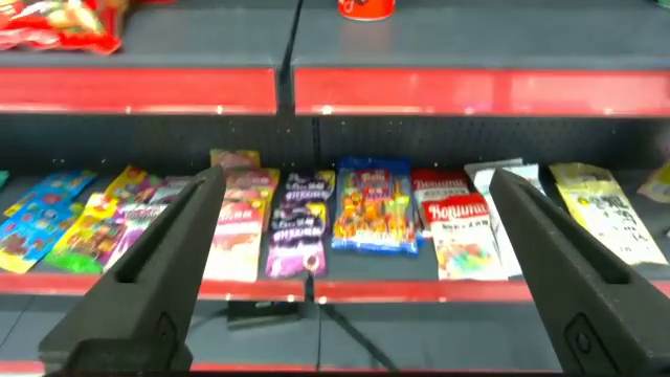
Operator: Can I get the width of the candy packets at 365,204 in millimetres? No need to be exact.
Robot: 157 mm
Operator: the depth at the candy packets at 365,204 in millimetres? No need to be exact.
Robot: 686 mm
